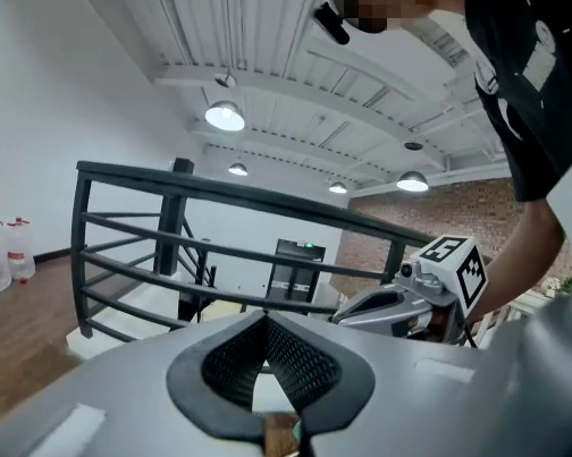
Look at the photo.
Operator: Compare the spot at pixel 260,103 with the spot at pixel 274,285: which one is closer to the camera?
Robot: the spot at pixel 260,103
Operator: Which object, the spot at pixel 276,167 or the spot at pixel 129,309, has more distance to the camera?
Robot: the spot at pixel 276,167
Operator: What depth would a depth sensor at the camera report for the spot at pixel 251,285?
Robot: 18.5 ft
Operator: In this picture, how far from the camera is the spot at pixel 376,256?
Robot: 14.8 ft
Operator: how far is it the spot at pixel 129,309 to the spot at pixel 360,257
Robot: 18.1 ft
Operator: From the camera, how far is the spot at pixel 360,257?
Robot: 16.8 ft
